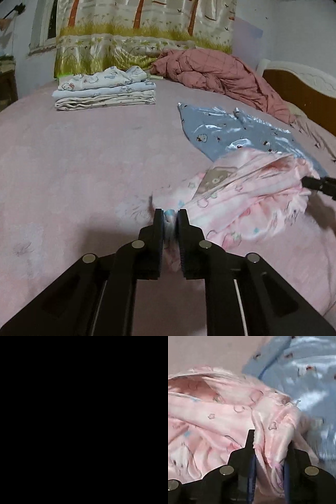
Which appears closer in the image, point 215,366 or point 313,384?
point 313,384

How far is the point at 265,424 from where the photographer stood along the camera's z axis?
119 millimetres

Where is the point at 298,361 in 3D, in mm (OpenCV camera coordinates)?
(69, -87, 258)

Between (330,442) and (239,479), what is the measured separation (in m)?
0.099

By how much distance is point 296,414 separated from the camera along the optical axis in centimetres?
12.2

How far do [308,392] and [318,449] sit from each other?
8.1cm

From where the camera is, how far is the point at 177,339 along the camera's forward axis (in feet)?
1.930

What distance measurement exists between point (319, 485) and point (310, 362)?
21.8 centimetres

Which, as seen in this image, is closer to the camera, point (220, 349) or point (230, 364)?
point (230, 364)

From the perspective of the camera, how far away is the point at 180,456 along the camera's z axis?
152 millimetres

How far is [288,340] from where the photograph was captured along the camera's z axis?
308mm

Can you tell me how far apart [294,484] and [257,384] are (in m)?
0.093

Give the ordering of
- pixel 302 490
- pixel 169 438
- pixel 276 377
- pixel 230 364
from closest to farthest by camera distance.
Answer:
pixel 302 490, pixel 169 438, pixel 276 377, pixel 230 364

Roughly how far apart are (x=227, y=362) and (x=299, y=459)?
0.284 meters

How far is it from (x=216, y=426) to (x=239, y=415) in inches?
0.82

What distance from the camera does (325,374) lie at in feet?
0.710

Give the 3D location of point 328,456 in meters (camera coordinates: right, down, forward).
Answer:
(0.062, 0.032, 0.139)

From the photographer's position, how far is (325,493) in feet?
0.214

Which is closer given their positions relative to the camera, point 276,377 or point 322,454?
point 322,454

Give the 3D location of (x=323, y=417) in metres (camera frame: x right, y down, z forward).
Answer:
(0.069, -0.001, 0.168)

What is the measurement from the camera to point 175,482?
0.243ft

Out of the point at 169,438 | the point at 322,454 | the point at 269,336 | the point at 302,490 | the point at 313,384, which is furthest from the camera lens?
the point at 269,336

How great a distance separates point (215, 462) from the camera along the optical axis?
0.465 ft
